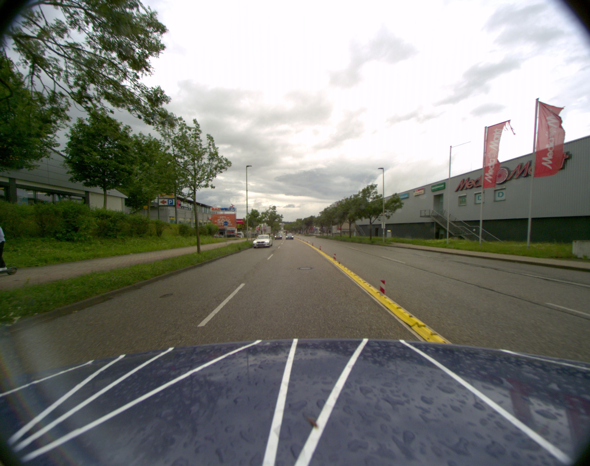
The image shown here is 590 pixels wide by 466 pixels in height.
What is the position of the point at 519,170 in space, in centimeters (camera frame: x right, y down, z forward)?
(2511, -728, 2335)

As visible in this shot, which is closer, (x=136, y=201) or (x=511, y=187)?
(x=511, y=187)

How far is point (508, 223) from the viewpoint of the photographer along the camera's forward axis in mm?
24932

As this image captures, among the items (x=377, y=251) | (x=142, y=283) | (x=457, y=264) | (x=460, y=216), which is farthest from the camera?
(x=460, y=216)

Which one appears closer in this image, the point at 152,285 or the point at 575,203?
the point at 152,285

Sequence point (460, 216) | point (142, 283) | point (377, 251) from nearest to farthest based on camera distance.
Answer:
point (142, 283) < point (377, 251) < point (460, 216)

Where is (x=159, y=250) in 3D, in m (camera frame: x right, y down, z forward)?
(-11.59, 1.28, 17.59)

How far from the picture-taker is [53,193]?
21.1 meters

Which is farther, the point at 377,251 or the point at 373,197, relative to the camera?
the point at 373,197

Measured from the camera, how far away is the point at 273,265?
10.8 meters

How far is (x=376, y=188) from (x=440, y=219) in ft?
45.5

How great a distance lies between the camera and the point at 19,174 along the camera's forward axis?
18.3 meters

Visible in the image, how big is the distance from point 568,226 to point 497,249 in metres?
11.9

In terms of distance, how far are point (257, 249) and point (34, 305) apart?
17.5 metres

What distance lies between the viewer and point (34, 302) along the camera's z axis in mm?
4443

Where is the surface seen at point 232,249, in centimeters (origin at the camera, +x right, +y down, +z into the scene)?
(-551, 126, 1798)

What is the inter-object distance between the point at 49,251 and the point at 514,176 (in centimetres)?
4192

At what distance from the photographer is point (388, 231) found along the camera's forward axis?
177 feet

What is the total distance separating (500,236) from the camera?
25.9 metres

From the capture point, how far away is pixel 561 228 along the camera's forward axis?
20.2m

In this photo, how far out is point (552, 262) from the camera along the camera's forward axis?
11.1 meters

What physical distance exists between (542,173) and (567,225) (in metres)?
12.3

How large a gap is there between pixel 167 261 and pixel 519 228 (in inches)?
1377
